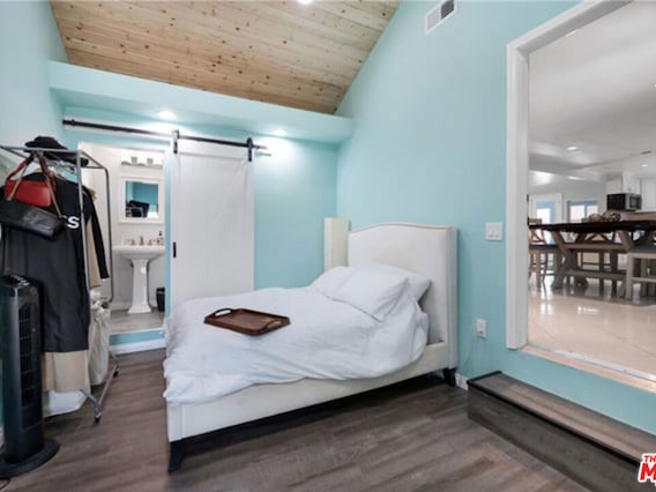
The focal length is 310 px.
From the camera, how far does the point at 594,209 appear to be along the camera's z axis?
27.3 feet

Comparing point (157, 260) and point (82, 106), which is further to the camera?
point (157, 260)

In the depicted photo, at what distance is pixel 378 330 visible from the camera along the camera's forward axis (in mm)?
2087

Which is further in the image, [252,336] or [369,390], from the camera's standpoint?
[369,390]

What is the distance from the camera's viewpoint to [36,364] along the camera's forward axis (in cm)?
159

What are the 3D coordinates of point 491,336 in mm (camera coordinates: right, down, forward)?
(1153, 640, 2192)

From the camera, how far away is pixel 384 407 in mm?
2094

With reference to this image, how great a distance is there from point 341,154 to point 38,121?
2.94 meters

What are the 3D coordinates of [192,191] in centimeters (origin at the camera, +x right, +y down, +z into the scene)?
(-146, -59, 330)

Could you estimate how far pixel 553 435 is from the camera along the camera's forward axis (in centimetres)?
155

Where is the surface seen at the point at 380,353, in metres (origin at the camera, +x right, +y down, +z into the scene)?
(0.34, 0.71, 2.03)

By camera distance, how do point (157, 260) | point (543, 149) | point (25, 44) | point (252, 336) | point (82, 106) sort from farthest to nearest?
point (543, 149) > point (157, 260) > point (82, 106) > point (25, 44) > point (252, 336)

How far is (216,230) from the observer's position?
135 inches

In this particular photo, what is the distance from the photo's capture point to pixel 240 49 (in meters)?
3.14

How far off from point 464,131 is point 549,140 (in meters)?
4.39

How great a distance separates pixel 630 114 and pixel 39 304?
679 cm

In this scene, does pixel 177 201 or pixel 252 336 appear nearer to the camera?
pixel 252 336

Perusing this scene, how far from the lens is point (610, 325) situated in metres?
2.67

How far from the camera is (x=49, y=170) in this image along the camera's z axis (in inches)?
70.9

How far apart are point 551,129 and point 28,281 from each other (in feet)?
21.5

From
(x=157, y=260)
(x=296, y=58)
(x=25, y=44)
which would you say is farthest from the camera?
(x=157, y=260)

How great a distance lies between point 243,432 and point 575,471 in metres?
1.70

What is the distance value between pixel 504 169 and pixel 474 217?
1.28 ft
